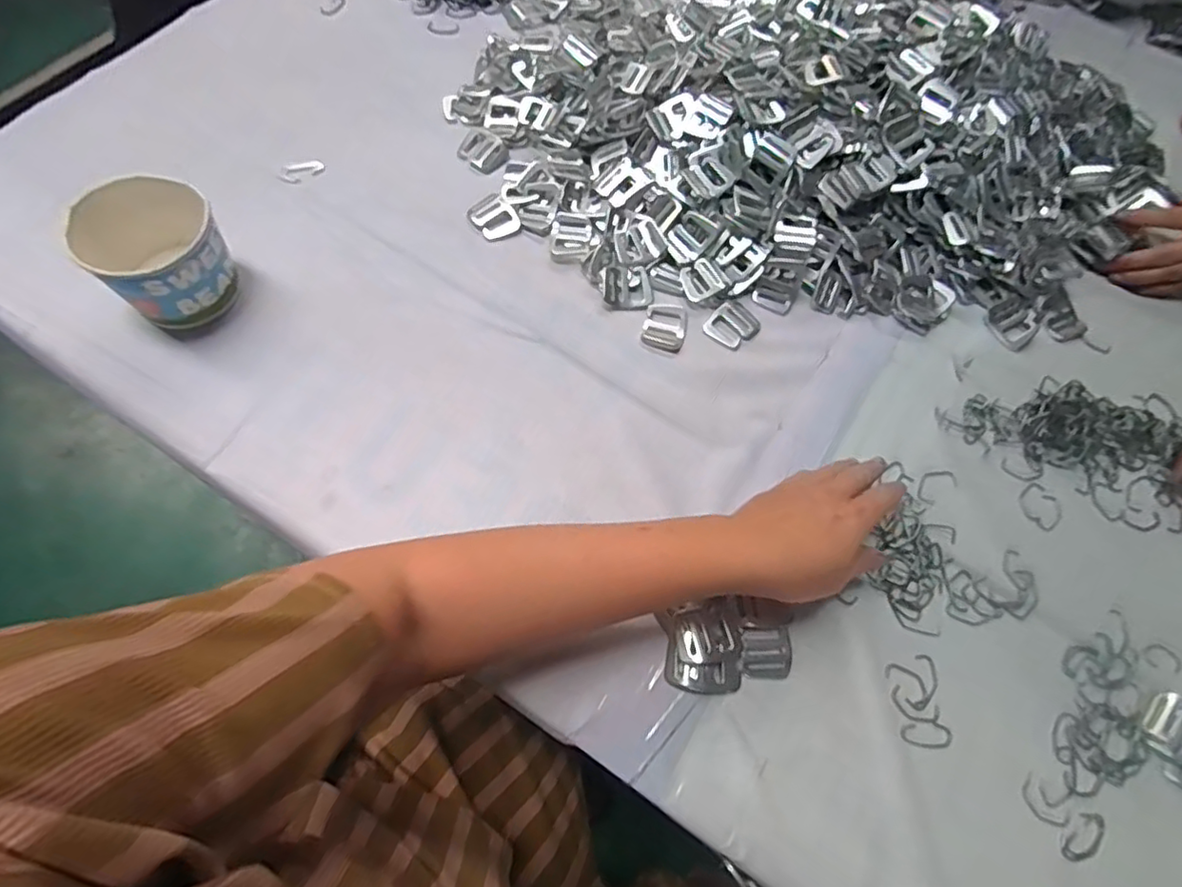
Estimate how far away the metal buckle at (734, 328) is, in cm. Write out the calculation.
Edges: (748, 309), (715, 342)
Actual span ≈ 4.0 cm
Span in the image = √((748 - 715)² + (342 - 309)²) = 47 px
Focal length ≈ 610 px
Depth = focal length · actual span / span in the image = 610 · 4.0 / 47 = 51.9 cm
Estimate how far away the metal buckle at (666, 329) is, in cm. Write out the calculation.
Edges: (663, 304), (663, 352)
Actual span ≈ 4.1 cm
Span in the image = 352 - 304 = 48 px
Depth = focal length · actual span / span in the image = 610 · 4.1 / 48 = 52.1 cm
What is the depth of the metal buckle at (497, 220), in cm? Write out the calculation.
Edges: (482, 199), (514, 235)
Actual span ≈ 4.3 cm
Span in the image = √((514 - 482)² + (235 - 199)²) = 48 px
Depth = focal length · actual span / span in the image = 610 · 4.3 / 48 = 54.6 cm
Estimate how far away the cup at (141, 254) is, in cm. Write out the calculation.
Edges: (67, 250), (230, 250)
Actual span ≈ 12.3 cm
Span in the image = 230 - 67 = 163 px
Depth = focal length · actual span / span in the image = 610 · 12.3 / 163 = 46.0 cm
